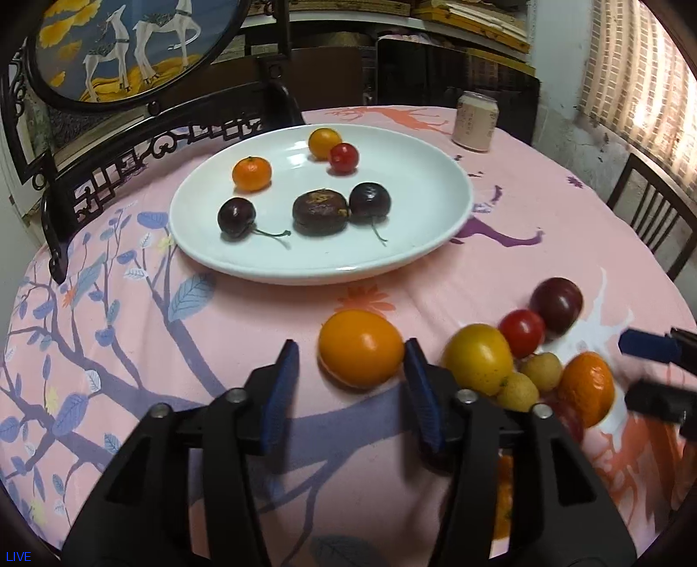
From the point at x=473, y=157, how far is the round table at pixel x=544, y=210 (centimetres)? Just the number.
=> 13.1
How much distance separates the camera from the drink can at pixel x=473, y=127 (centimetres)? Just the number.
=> 32.2
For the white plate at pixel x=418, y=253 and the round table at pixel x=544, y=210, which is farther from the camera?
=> round table
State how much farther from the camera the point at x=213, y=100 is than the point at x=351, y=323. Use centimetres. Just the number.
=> 14.7
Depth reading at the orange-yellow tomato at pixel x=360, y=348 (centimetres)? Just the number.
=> 10.8
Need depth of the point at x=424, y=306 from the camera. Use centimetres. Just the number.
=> 15.8
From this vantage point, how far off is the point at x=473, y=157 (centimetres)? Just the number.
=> 32.4
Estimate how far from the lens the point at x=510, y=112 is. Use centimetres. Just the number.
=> 123.6
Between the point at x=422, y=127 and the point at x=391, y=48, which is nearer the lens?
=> point at x=422, y=127
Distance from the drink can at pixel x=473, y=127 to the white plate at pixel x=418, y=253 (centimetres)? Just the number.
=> 31.8
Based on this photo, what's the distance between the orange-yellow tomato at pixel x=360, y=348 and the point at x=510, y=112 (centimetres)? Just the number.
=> 186.5
